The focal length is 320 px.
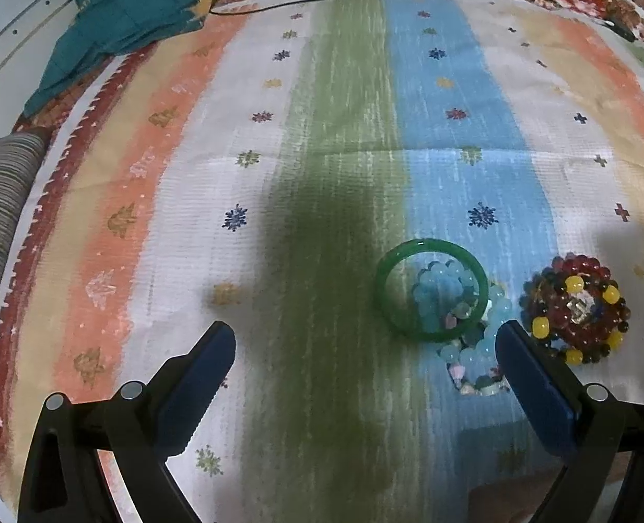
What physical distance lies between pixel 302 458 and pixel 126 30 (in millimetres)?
725

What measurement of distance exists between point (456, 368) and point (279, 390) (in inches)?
4.24

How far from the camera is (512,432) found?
15.3 cm

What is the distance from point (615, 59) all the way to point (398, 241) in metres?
0.53

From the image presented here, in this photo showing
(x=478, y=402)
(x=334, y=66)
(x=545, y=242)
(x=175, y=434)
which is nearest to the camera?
(x=175, y=434)

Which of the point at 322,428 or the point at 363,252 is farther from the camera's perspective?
the point at 363,252

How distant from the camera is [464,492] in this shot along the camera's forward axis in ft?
0.47

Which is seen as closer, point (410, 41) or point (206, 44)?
point (410, 41)

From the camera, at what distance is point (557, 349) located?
0.17m

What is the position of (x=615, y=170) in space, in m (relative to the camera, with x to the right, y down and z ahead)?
(0.279, -0.083, 0.203)

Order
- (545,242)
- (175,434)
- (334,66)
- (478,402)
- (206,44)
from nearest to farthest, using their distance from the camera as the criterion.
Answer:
(175,434) → (478,402) → (545,242) → (334,66) → (206,44)

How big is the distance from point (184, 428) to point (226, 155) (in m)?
0.24

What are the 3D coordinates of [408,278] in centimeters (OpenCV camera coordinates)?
(5.6, 1.2, 20.5)

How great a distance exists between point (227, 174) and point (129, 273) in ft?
0.40

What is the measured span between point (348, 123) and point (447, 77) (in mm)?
132

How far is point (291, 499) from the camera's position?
0.501 ft

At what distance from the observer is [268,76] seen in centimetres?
31.7

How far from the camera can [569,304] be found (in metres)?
0.17

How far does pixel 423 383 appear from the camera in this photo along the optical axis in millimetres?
175

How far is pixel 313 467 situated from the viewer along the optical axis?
160 mm

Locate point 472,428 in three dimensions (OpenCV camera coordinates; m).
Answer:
(0.086, 0.103, 0.159)

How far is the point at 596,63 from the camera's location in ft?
0.90
